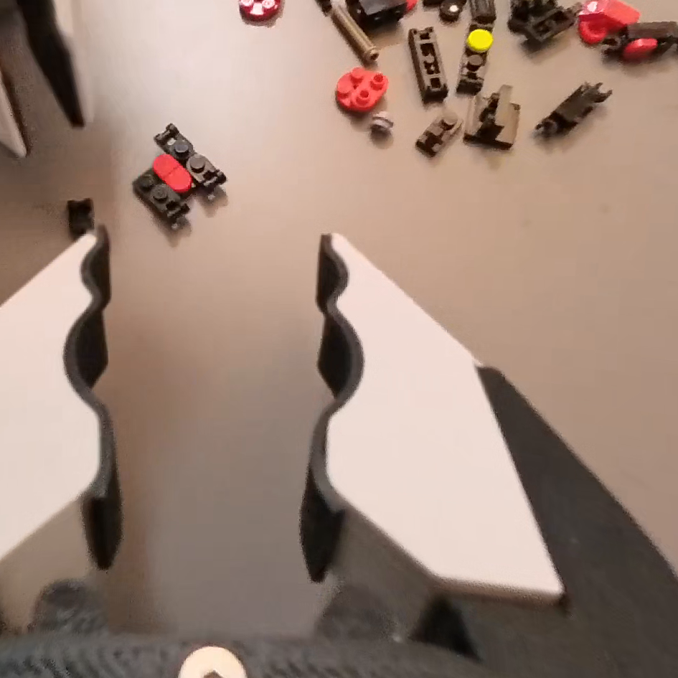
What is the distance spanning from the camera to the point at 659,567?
0.075 m

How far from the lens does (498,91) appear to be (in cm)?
21.4

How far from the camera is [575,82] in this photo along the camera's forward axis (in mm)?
219

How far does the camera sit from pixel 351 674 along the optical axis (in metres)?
0.055

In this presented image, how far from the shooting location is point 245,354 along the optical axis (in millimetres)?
180
